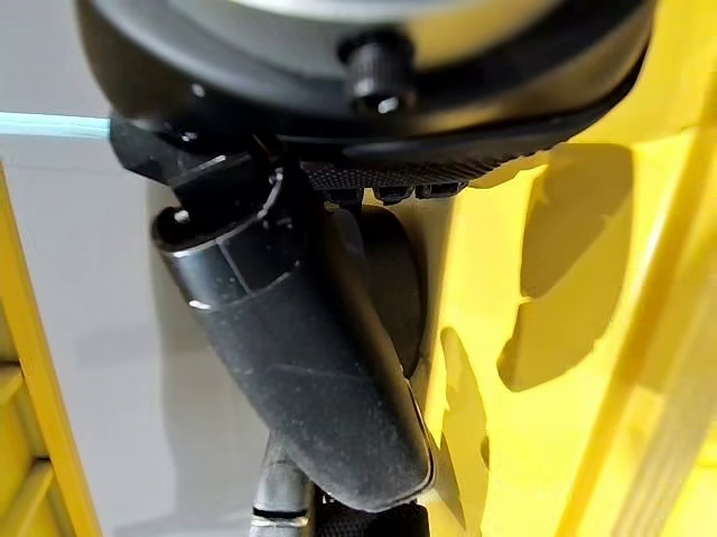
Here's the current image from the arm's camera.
estimated depth of the spot at (290, 369): 6 centimeters
farther item, the spot at (713, 345) vs the spot at (496, 135): The spot at (713, 345)
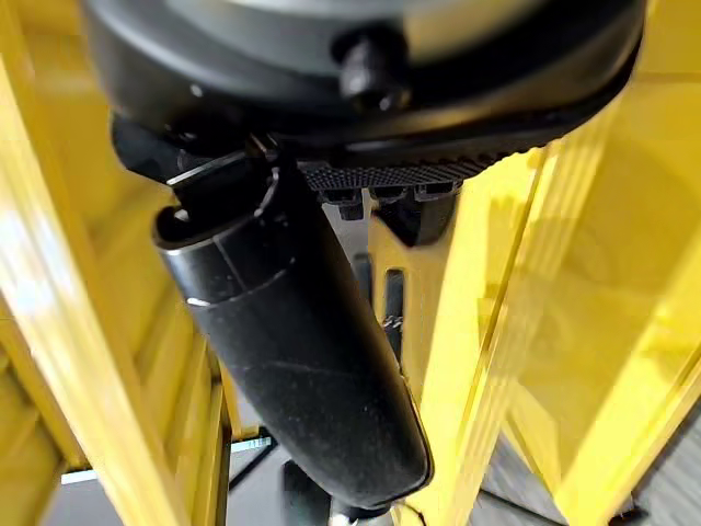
estimated depth of the spot at (360, 390): 7 centimeters
farther item, the spot at (393, 399) vs the spot at (275, 282): The spot at (393, 399)
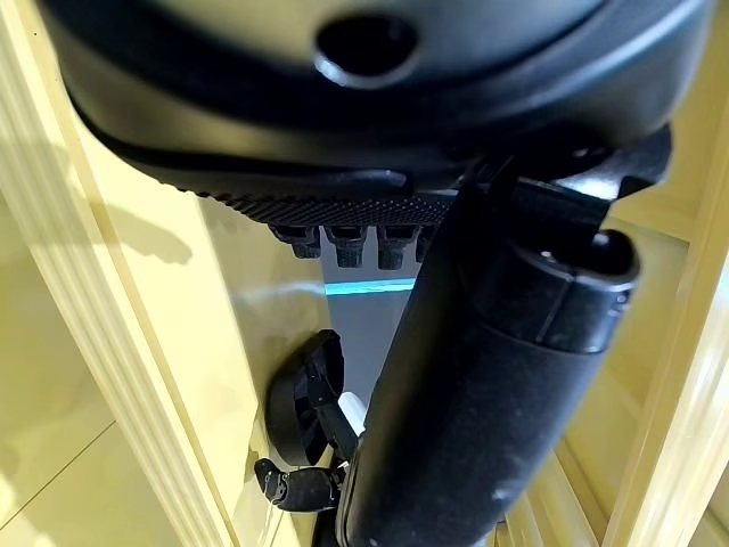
estimated depth of the spot at (613, 323): 6 centimeters
farther item, the spot at (461, 270) vs the spot at (672, 385): The spot at (672, 385)
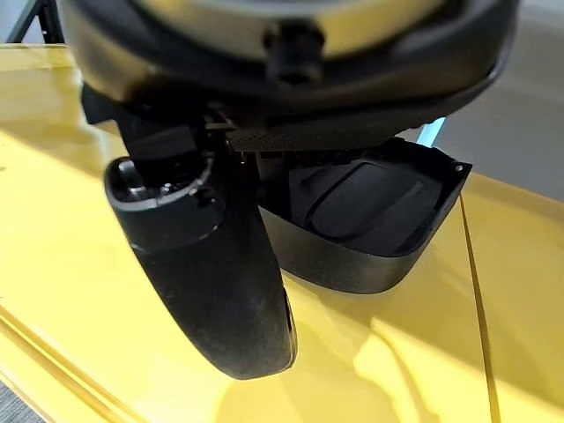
estimated depth of the spot at (530, 389): 14 centimeters
farther item, the spot at (390, 128) vs the spot at (334, 319): The spot at (334, 319)
